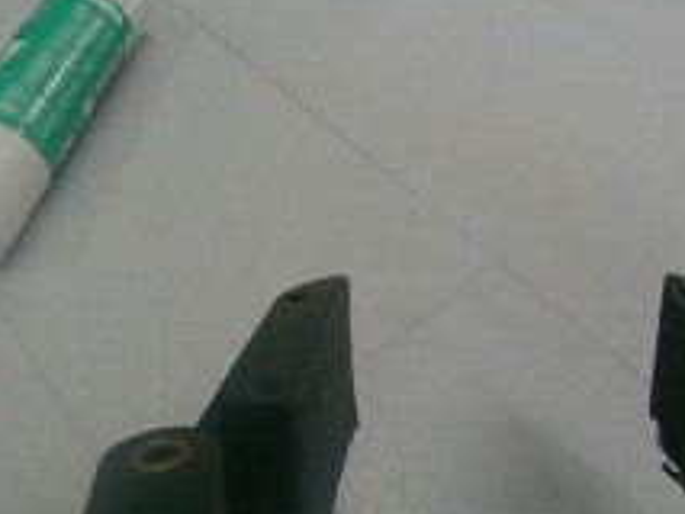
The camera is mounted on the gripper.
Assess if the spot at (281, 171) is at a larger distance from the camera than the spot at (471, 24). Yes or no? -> No.
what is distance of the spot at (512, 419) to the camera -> Approx. 13.7 centimeters.
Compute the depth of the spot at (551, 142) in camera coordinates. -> Approx. 18.3 centimeters.
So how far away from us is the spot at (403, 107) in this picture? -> Approx. 19.8 centimeters.
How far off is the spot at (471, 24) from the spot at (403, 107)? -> Approx. 4.4 centimeters.
